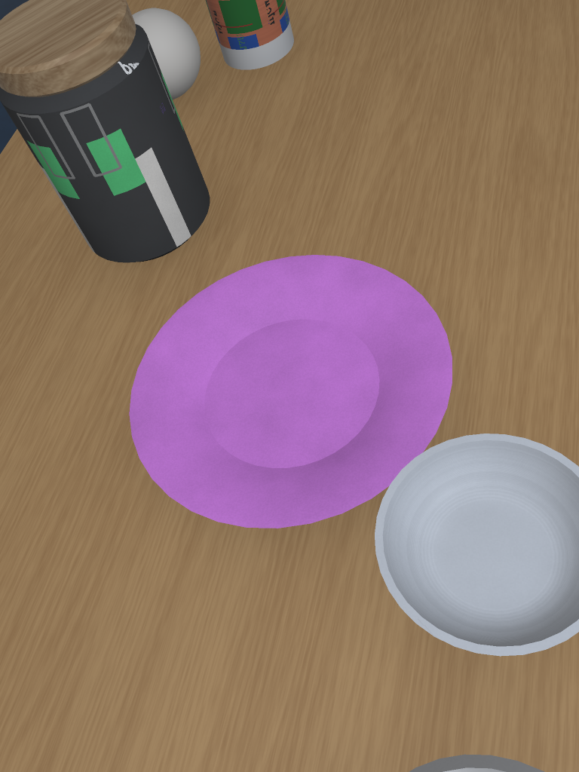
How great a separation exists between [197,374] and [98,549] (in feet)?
0.30

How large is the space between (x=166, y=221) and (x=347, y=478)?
0.18m

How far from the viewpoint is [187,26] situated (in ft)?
1.55

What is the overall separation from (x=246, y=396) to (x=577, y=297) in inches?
6.23

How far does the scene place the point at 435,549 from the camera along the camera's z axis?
0.913ft

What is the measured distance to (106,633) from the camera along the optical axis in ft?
0.96

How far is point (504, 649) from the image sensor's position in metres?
0.24

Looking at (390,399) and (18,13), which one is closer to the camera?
(390,399)

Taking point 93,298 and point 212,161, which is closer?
point 93,298

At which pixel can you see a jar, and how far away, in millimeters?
(102, 125), 338 millimeters

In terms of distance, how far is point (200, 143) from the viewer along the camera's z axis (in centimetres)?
46.6

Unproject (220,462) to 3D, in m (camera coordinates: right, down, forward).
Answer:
(-0.030, 0.033, 0.317)

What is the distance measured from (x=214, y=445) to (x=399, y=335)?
97 millimetres

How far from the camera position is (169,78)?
469mm

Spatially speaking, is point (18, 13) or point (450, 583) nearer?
point (450, 583)

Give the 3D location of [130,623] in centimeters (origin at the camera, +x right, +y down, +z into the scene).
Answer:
(-6.3, 9.5, 29.2)

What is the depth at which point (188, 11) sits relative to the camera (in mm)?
568

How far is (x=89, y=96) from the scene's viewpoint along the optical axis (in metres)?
0.33
